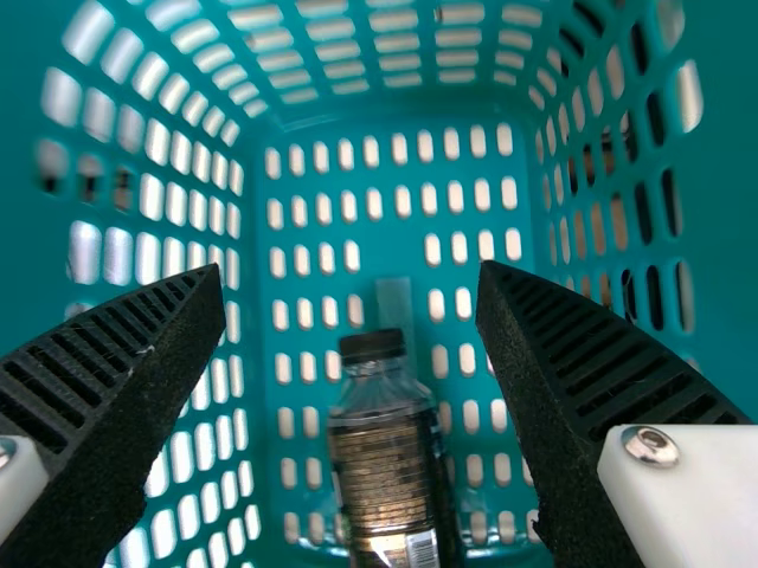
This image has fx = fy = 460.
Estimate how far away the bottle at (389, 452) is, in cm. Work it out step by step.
Real span ~ 6.0 cm
Edges: (333, 464), (441, 443)
Span in the image = sqrt((441 - 333)**2 + (464 - 443)**2) = 110 px
Distance = focal length * real span / span in the image = 460 * 6.0 / 110 = 25.1 cm
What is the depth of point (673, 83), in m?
0.164
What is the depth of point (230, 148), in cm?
30.6
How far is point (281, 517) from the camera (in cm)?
32.1
